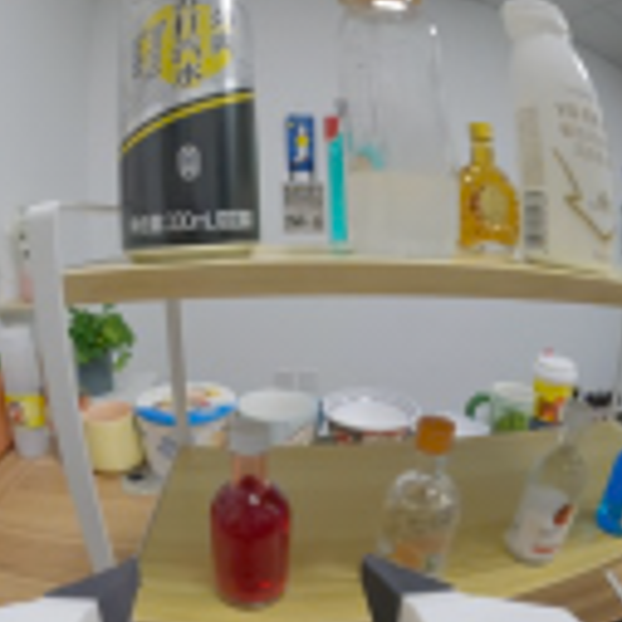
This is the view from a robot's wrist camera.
- the small amber bottle at (482,188) depth value: 0.270 meters
- closest between the white-labelled bottle at (550,506) and the squat red bottle at (252,541): The squat red bottle
- the point at (61,315) camera range: 0.123 meters
